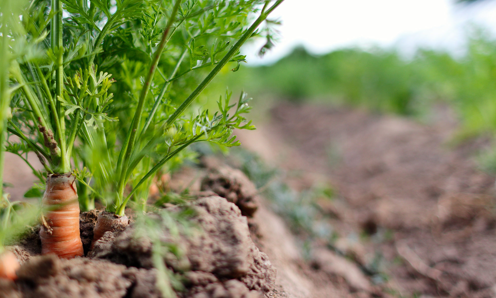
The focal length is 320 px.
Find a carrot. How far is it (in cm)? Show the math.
Location: (60, 218)
Edges: (59, 174), (63, 257)
Apparent size = sqrt((63 - 59)^2 + (257 - 174)^2) = 83 px
True size: about 6.6 cm
Depth = focal length * true size / apparent size = 320 * 6.6 / 83 = 25.4 cm
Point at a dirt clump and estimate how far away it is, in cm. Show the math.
Location: (232, 187)
Edges: (207, 166), (258, 205)
Apparent size = sqrt((258 - 207)^2 + (205 - 166)^2) = 64 px
True size: about 7.3 cm
Depth = focal length * true size / apparent size = 320 * 7.3 / 64 = 36.5 cm
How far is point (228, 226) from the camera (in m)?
0.243
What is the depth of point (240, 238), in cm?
23.5
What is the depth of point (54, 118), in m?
0.255
